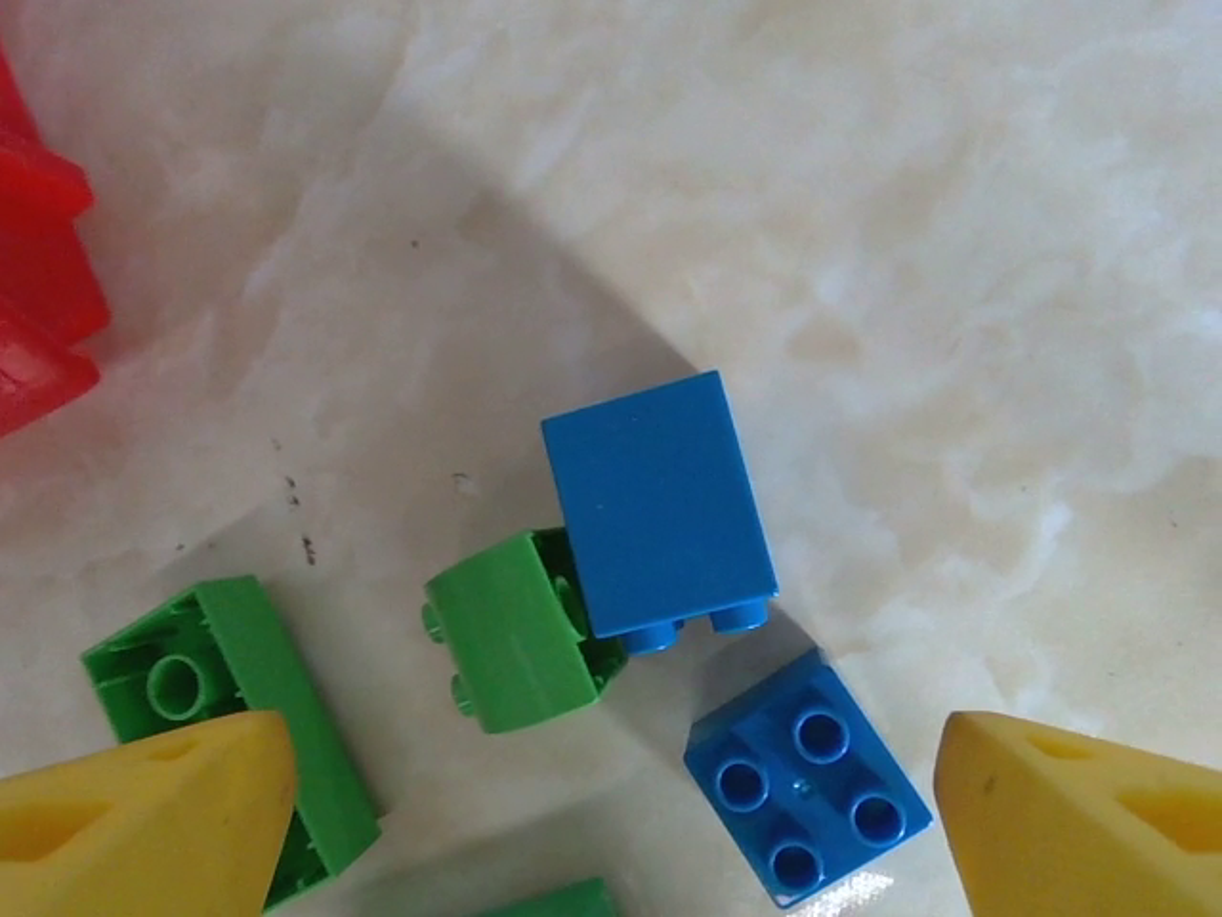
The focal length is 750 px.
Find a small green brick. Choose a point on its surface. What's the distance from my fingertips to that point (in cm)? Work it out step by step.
Where the fingertips would meet: pixel (616, 750), depth ≈ 9.3 cm
Small green brick: pixel (512, 631), depth ≈ 13.0 cm
Forward = object depth - fingertip depth = 13.0 - 9.3 = 3.7 cm
Right of the fingertips ≈ -1.8 cm
Down from the fingertips ≈ -0.7 cm
Total distance = √(forward² + right² + down²) = √(3.7² + (-1.8)² + (-0.7)²) = 4.2 cm
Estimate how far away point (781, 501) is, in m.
0.152
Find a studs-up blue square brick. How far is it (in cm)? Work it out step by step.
Location: (808, 774)
Edge pixels: (728, 829), (875, 733)
Size in the image = √((875 - 728)² + (829 - 733)²) = 176 px
Real size ≈ 3.0 cm
Depth = focal length · real size / size in the image = 750 · 3.0 / 176 = 12.8 cm
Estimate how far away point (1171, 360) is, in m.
0.140
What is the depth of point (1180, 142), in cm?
14.2
